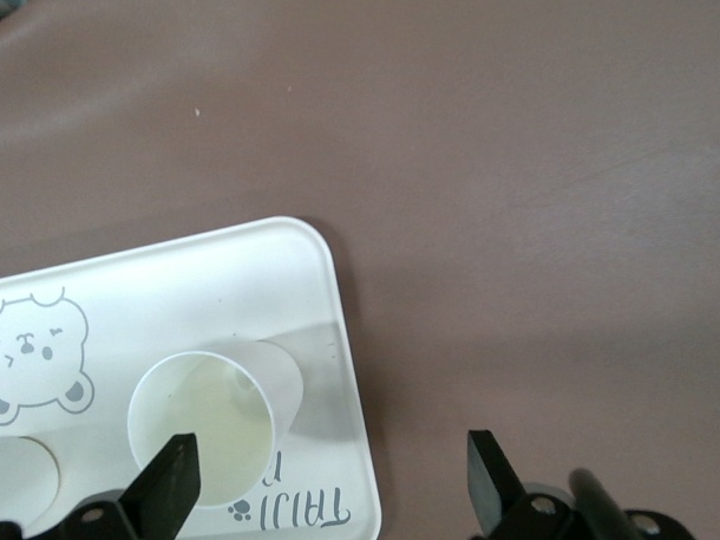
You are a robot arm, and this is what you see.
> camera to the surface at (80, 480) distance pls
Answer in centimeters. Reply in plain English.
Around 32.4 cm.
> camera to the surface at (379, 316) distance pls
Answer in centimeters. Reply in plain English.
Around 28.8 cm.
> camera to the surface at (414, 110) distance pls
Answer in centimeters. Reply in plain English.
Around 28.1 cm.
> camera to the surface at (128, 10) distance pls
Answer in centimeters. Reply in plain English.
Around 31.1 cm.
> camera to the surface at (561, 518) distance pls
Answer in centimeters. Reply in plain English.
Around 9.9 cm.
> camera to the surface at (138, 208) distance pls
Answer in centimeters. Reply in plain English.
Around 31.3 cm.
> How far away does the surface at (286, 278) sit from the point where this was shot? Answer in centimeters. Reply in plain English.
I'd estimate 29.4 cm.
